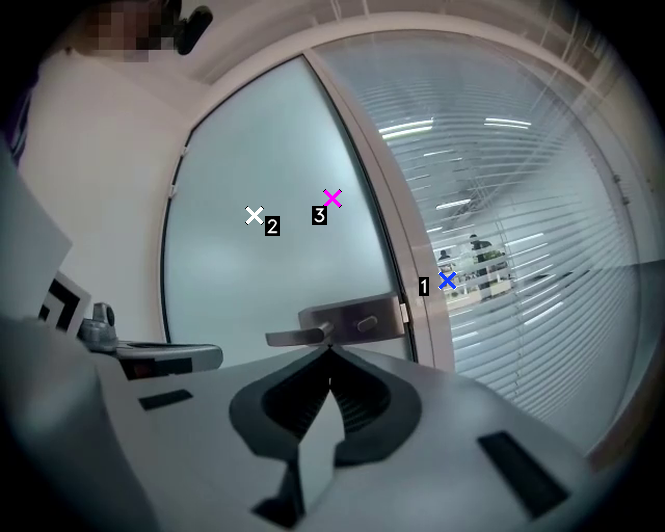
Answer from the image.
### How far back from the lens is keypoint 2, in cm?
34.7 cm

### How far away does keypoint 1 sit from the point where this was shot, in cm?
20.8 cm

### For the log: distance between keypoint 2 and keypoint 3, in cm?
19.7 cm

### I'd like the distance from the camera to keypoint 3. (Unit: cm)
29.2 cm

